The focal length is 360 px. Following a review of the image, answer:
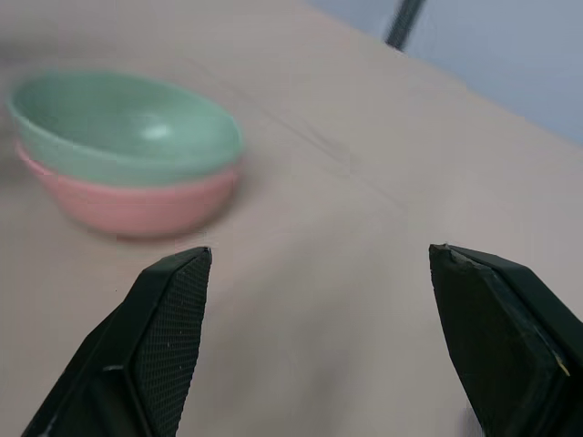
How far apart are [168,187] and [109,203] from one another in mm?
33

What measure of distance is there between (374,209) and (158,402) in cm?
27.3

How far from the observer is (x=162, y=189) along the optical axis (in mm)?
199

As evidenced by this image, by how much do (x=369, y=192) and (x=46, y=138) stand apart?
249 mm

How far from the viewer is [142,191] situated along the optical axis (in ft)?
0.639

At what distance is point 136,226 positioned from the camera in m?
0.213

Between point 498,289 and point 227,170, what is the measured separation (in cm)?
18.9

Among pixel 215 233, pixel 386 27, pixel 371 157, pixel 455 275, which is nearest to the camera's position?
pixel 455 275

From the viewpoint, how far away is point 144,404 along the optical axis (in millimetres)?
61

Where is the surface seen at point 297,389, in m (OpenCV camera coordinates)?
(0.005, 0.084, 0.176)

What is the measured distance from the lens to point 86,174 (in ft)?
0.604

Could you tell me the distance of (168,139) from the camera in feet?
0.917

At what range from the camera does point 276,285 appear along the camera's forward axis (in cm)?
23.0

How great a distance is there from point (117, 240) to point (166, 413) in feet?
0.592

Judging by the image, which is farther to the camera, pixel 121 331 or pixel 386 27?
pixel 386 27

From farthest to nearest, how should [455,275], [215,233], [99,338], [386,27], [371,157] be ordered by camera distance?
[386,27] > [371,157] > [215,233] > [455,275] > [99,338]

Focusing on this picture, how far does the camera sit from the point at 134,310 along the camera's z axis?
65 mm

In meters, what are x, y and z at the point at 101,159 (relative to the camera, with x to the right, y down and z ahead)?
(-0.093, -0.029, 0.179)

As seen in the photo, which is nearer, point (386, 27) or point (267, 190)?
point (267, 190)

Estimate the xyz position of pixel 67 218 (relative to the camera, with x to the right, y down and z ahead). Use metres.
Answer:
(-0.140, 0.000, 0.228)

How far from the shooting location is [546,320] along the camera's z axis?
0.060 metres

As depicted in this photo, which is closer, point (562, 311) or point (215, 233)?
point (562, 311)

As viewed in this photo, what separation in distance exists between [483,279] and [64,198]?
0.686 ft
